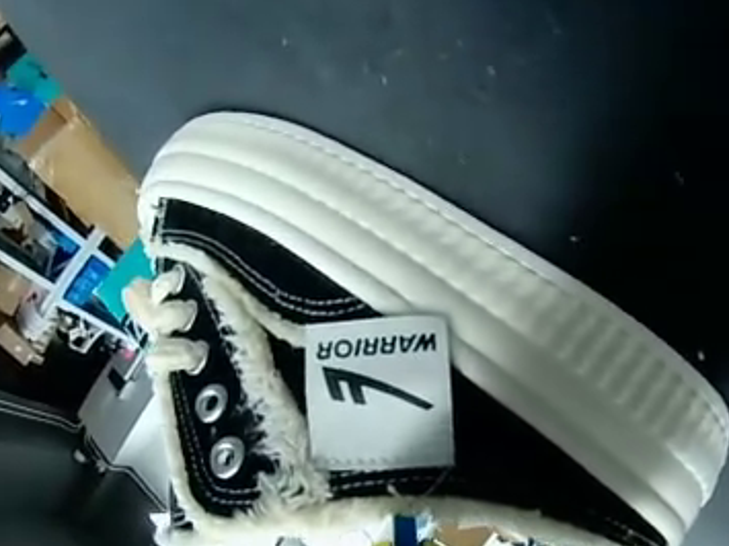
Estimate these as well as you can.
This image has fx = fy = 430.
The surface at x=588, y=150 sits six centimetres from the camera.
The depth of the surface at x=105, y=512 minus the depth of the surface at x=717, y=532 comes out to two hundred sixty-nine centimetres.
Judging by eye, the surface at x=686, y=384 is eight centimetres from the camera.
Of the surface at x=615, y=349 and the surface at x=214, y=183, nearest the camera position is the surface at x=615, y=349.
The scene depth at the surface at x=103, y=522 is two hundred seventy-five centimetres.
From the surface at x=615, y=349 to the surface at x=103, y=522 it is four hundred six centimetres.
